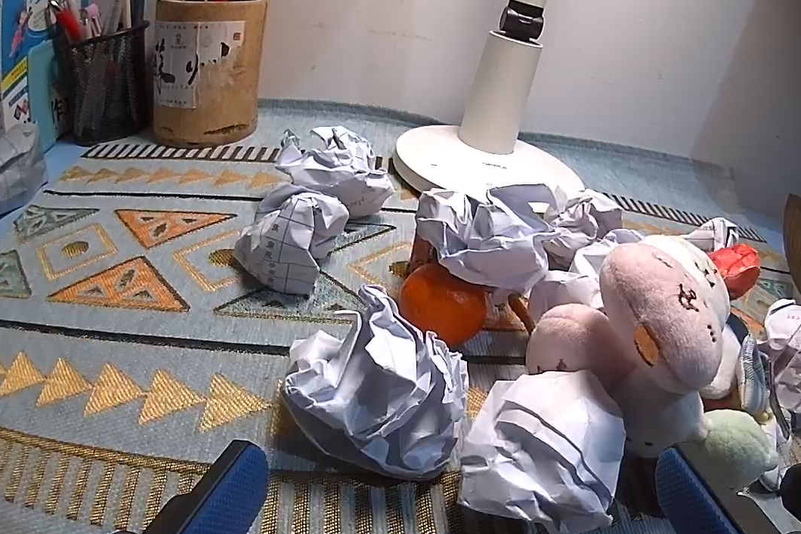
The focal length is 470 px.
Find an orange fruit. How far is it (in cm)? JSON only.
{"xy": [446, 302], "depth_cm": 19.9}
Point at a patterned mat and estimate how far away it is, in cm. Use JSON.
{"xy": [85, 381], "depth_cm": 14.7}
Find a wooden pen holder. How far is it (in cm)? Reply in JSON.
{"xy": [208, 72], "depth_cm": 28.0}
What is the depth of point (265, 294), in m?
0.215
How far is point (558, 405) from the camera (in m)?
0.141
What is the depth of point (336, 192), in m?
0.251
